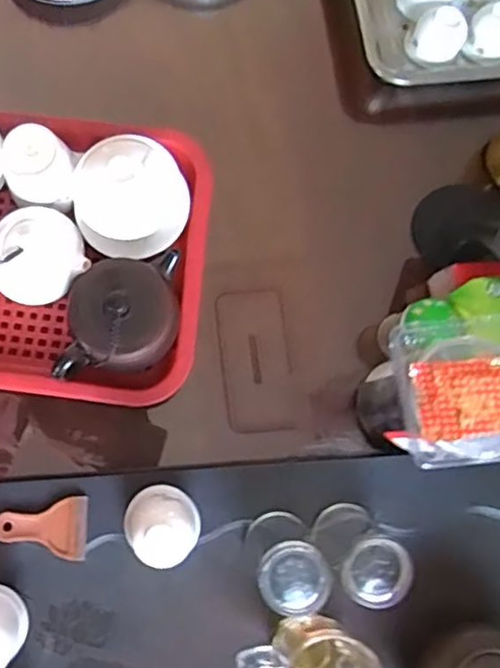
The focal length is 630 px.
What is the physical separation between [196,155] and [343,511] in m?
0.339

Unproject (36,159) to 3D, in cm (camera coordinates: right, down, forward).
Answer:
(-18.6, -15.1, 51.4)

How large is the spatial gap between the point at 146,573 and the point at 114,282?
0.241 m

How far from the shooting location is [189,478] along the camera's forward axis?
0.533 metres

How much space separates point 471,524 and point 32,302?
42.2 centimetres

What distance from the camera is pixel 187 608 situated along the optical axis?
536 mm

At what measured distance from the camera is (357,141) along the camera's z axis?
2.351 feet

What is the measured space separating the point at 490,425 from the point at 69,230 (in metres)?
0.373

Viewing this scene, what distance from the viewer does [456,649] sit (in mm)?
534

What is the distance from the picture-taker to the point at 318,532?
0.557 meters

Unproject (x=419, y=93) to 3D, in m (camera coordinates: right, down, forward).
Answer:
(0.179, -0.266, 0.718)

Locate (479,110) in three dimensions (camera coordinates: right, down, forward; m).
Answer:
(0.249, -0.254, 0.747)

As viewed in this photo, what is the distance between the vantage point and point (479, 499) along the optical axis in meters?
0.585

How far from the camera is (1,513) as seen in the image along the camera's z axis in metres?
0.510

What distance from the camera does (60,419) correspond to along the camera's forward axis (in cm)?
114.7

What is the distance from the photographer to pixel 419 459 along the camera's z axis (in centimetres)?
57.8

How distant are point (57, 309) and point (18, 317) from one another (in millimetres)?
37
